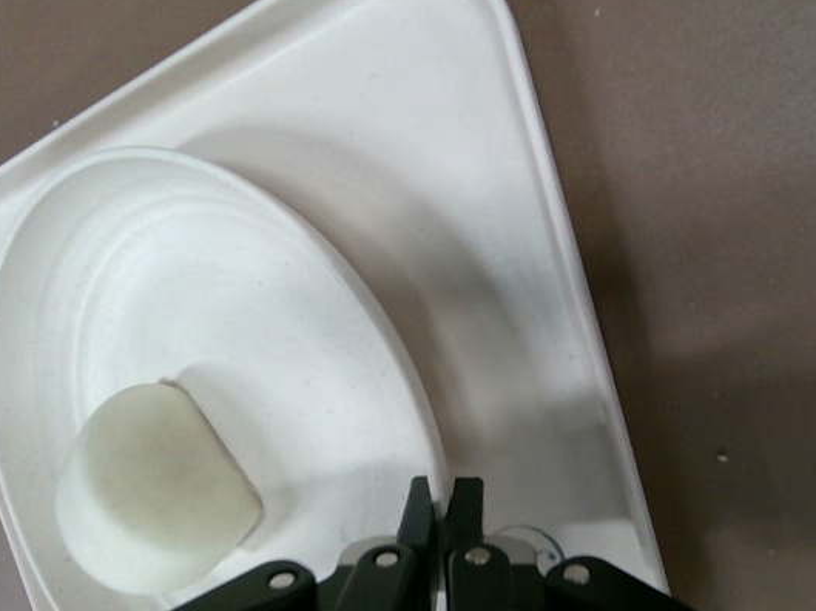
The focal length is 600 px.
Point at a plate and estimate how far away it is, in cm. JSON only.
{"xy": [222, 321], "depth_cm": 18.8}
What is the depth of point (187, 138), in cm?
19.6
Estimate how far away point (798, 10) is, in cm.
11.9
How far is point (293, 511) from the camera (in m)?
0.19
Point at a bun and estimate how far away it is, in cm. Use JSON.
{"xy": [151, 489], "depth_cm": 17.9}
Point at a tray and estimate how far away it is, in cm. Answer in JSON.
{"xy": [499, 292], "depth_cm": 15.8}
